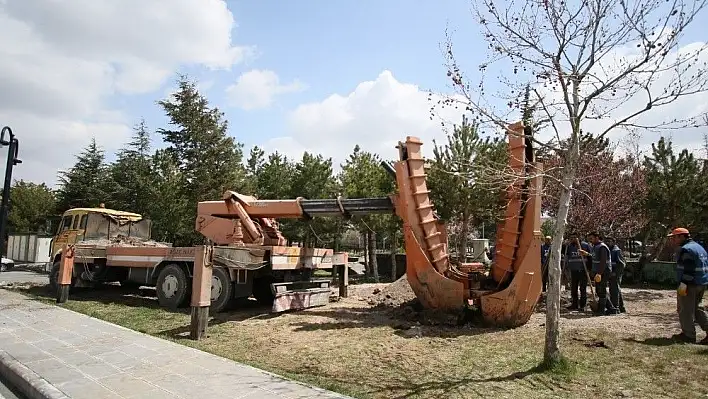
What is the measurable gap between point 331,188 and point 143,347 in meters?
17.4

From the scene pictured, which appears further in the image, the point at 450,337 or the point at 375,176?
the point at 375,176

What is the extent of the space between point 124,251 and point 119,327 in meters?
4.34

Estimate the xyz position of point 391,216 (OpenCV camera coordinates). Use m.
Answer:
(1.54, 0.70, 21.36)

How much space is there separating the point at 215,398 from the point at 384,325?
452 cm

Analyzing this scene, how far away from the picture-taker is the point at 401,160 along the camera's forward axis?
1005cm

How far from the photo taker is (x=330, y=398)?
17.2 ft

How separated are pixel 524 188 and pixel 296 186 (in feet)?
55.5

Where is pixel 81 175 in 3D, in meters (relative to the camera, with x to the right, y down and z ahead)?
(-17.73, -1.56, 33.75)

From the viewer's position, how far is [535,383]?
5.77m

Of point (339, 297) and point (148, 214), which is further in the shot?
point (148, 214)

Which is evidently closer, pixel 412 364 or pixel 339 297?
pixel 412 364

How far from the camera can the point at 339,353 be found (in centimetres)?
747

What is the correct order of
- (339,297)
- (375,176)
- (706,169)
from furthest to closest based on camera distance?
(375,176) → (706,169) → (339,297)

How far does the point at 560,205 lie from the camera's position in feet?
21.1

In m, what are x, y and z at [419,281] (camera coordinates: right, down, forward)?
(1.21, 1.52, 9.61)

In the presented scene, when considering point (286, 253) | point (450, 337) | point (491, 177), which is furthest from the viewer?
point (286, 253)

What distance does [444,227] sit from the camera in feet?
33.5

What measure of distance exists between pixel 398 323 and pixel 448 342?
1.61 meters

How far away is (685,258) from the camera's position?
7.93 metres

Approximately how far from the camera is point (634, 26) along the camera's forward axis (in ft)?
20.0

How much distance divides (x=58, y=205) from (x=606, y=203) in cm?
3344

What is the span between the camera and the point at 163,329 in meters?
9.55
